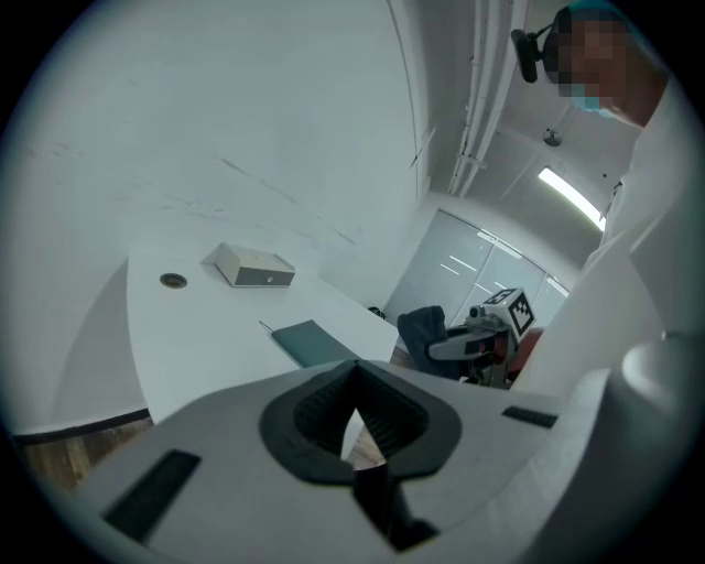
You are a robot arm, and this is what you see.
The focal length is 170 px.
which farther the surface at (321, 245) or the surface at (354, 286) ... The surface at (354, 286).
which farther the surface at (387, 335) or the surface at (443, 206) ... The surface at (443, 206).
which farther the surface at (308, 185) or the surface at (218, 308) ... The surface at (308, 185).
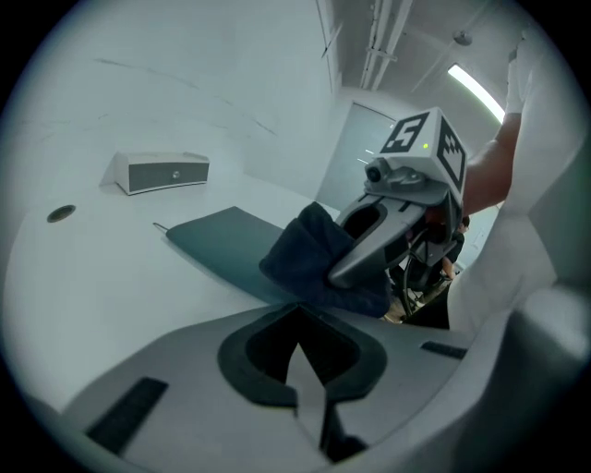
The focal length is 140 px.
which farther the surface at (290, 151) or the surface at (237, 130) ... The surface at (290, 151).
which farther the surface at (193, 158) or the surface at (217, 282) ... The surface at (193, 158).
